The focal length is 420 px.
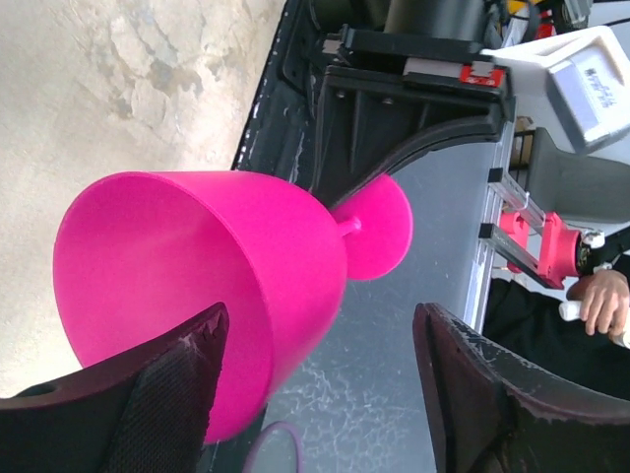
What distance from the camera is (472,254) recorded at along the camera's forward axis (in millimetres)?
744

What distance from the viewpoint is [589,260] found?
897 mm

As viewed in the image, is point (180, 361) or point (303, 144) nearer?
point (180, 361)

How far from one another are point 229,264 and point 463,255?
623mm

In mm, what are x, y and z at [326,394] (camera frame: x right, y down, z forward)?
(14, 186, 496)

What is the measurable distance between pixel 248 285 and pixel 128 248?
0.045 m

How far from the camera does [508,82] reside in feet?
0.673

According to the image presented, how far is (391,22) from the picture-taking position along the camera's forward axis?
0.230 m

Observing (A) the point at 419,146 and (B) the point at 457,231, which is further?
(B) the point at 457,231

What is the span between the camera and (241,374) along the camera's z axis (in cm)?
14.8

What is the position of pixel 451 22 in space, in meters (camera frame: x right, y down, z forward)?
(0.071, -0.111, 0.214)

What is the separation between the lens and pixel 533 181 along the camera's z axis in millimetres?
2044

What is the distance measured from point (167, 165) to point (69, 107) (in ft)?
0.261

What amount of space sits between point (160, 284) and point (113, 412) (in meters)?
0.095

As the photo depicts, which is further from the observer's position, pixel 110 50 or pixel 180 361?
pixel 110 50

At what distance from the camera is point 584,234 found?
0.894m

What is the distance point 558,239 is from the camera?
917 mm

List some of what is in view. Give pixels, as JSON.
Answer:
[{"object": "pink wine glass", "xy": [224, 256]}]
